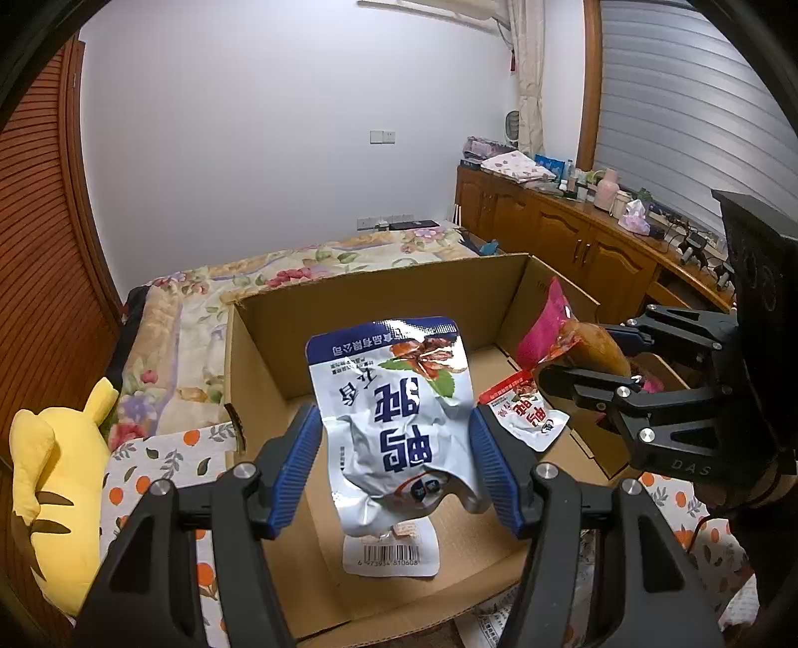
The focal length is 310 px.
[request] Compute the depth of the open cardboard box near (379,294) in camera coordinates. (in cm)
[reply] Estimated at 27.0cm.
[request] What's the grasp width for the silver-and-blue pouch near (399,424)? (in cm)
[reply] I'd put it at 5.5cm.
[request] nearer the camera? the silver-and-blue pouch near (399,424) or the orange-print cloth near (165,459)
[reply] The silver-and-blue pouch, it seems.
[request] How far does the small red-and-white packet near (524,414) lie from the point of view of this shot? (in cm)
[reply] Approximately 27.6cm.
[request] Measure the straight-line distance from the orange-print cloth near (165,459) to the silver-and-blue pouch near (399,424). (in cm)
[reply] approx 27.5cm
